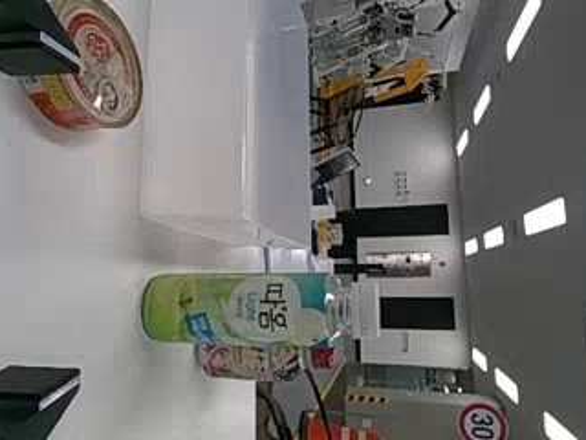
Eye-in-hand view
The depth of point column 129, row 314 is 31.9 centimeters.
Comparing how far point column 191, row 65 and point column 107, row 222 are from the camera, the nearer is point column 107, row 222.
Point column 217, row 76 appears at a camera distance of 33.4 centimeters.
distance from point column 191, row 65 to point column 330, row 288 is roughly 22.5 centimeters
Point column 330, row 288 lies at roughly 29.7 centimeters from the camera.
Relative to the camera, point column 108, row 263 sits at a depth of 29.9 centimeters.
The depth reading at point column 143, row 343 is 33.5 centimeters.
